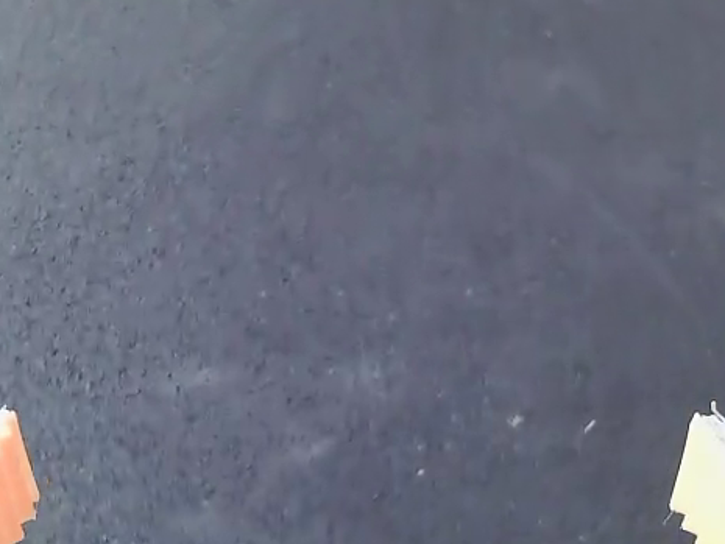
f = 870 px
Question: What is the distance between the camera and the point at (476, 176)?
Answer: ~31.7 cm

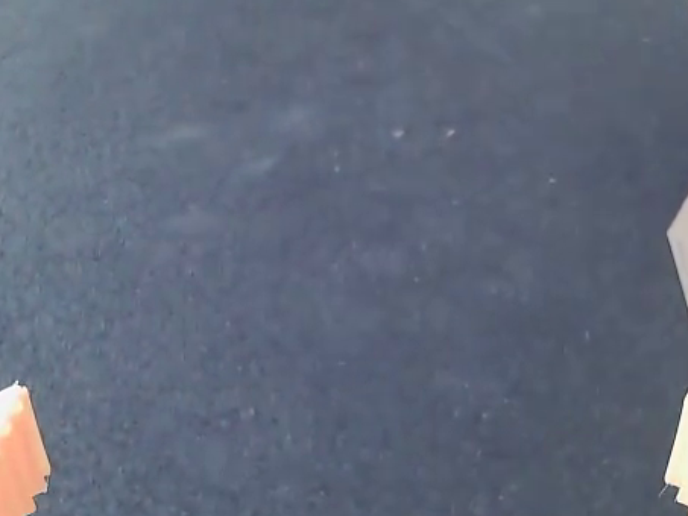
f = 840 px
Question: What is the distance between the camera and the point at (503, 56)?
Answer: ~43.2 cm

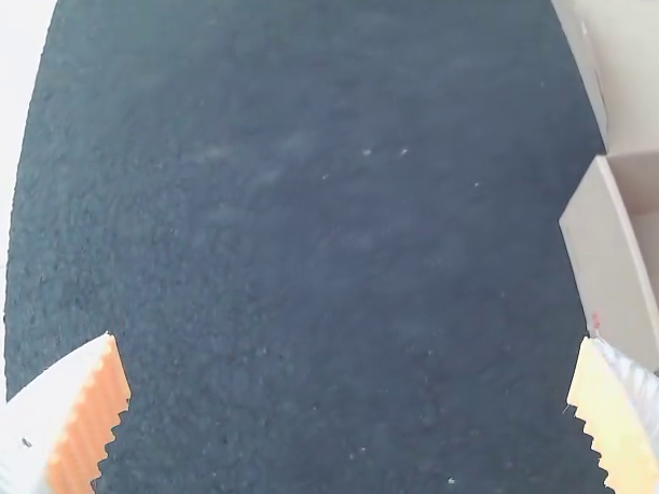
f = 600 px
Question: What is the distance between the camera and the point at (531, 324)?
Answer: ~35.8 cm

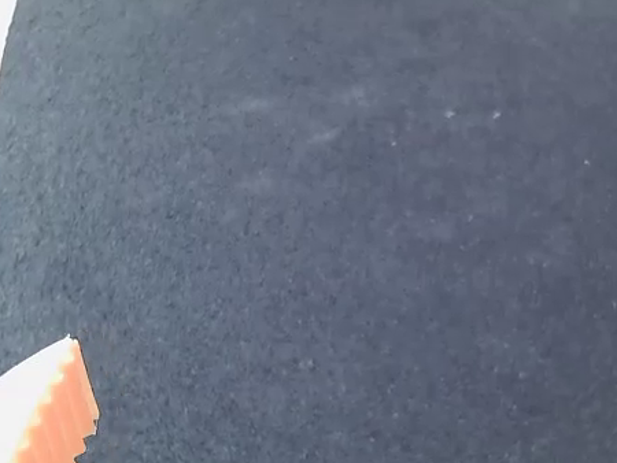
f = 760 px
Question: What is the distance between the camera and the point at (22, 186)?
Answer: ~41.9 cm

